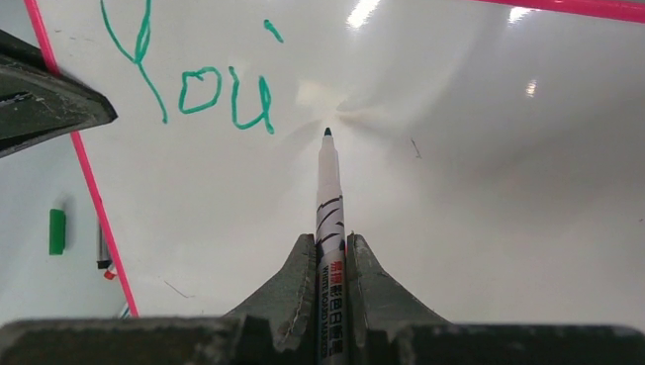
what is distance between pixel (75, 283) and pixel (31, 170)
[cm] Tell me briefly.
~12.1 centimeters
depth of pixel (279, 33)
[cm] Tell me briefly.
It's roughly 18.2 centimeters from the lens.
What distance separates pixel (279, 33) from pixel (432, 263), in cm? Tell me briefly.
Straight line: 13.3 centimeters.
How far away does pixel (432, 263) sit from the point where this was shot, in cm? Tell me briefly.
Estimated at 21.5 centimeters.
Is the distance from the camera to pixel (176, 190) smaller than the distance from the camera to pixel (541, 65)? (Y/N)
N.
Would you say pixel (75, 283) sits under 78 centimeters away from the camera? (Y/N)
Y.
Is pixel (31, 170) more in the foreground than pixel (482, 9)? (Y/N)
N.
